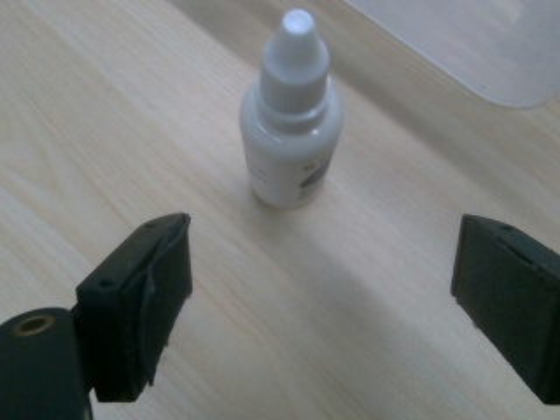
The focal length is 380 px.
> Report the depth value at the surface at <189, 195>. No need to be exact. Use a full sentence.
Seen from the camera, the surface at <189, 195> lies at a depth of 0.15 m.
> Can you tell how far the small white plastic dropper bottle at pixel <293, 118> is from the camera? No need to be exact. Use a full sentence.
The range from the camera to the small white plastic dropper bottle at pixel <293, 118> is 0.10 m.
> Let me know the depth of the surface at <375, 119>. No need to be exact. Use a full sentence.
The range from the camera to the surface at <375, 119> is 0.16 m.
